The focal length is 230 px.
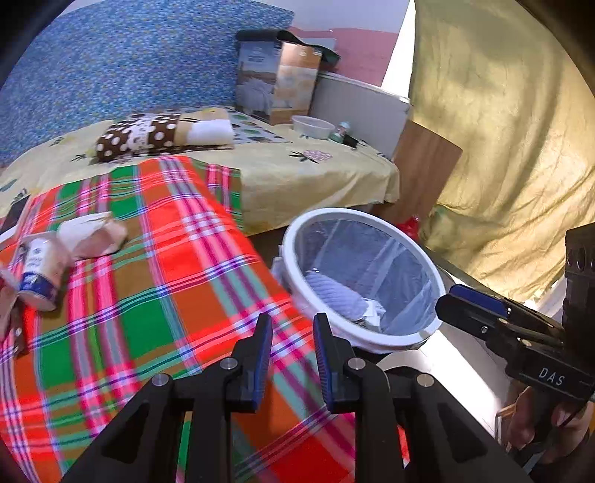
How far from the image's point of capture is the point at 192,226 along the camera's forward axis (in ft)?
0.795

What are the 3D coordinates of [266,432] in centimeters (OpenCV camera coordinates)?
(-2.0, 11.7, 12.3)

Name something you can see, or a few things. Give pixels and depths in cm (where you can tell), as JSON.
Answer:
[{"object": "crushed blue-and-white pack", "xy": [37, 275]}, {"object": "plaid cloth", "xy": [156, 282], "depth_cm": 18.4}, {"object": "white-rimmed bin", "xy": [370, 219], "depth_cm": 36.7}, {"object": "crumpled paper wad", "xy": [93, 234]}]

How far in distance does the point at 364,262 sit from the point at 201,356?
0.322m

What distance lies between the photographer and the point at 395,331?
0.324 meters

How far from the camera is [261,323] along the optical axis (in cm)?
10.7

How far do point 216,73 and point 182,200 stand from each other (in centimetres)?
129.2

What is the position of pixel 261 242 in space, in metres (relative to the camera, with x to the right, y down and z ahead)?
(-0.106, -0.054, 0.716)

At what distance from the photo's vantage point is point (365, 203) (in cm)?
89.7

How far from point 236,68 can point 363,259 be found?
138.9 centimetres

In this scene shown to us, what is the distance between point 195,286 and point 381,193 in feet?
2.930

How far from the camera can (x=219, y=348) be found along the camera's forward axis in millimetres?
161

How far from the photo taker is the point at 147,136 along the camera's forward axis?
50.7 cm

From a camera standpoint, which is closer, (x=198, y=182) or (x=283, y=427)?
(x=283, y=427)

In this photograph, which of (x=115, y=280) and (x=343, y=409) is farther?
(x=115, y=280)

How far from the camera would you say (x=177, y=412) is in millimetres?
58

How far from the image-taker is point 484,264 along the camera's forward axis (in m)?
0.835

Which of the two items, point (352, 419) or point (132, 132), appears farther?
point (132, 132)
